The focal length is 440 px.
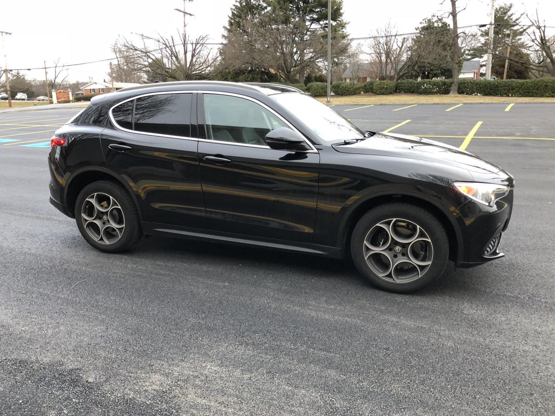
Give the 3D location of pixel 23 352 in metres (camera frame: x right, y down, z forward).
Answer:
(-1.66, 0.95, 2.86)

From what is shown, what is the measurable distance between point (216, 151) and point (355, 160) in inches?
48.2

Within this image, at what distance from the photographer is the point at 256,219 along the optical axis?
3.85 meters

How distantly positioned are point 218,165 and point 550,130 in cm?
1442

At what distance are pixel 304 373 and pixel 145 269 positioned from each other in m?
2.18

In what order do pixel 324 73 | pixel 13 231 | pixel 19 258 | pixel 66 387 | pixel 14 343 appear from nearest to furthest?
pixel 66 387
pixel 14 343
pixel 19 258
pixel 13 231
pixel 324 73

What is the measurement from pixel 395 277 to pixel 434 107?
23939mm

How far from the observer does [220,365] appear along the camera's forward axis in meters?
2.70

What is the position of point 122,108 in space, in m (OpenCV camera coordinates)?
(-1.55, -1.00, 4.36)

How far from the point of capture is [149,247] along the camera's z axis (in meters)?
4.78

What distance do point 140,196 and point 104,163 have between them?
497 millimetres

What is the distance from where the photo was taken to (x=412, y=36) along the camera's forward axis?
4453 centimetres

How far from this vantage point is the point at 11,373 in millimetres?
2639

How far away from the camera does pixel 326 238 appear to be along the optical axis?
368cm

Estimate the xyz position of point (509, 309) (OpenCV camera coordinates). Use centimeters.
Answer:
(177, 77, 333)

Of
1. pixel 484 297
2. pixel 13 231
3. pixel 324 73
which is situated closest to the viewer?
pixel 484 297

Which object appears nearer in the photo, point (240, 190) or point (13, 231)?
point (240, 190)

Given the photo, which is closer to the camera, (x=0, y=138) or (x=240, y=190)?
(x=240, y=190)

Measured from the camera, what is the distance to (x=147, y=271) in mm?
4145

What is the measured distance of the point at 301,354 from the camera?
110 inches

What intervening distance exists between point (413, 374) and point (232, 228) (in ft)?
6.57

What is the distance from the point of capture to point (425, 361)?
8.89 feet
